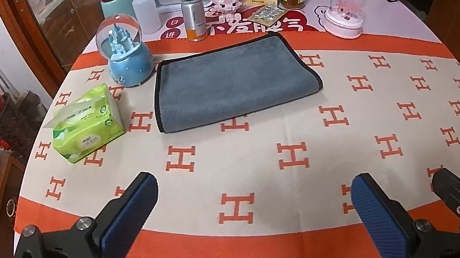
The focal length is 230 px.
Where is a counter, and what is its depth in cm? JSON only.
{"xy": [385, 96], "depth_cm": 41.8}
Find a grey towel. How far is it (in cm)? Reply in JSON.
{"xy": [231, 81], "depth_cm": 43.5}
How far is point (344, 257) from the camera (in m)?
0.245
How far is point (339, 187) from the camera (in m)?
0.310
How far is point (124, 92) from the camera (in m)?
0.442
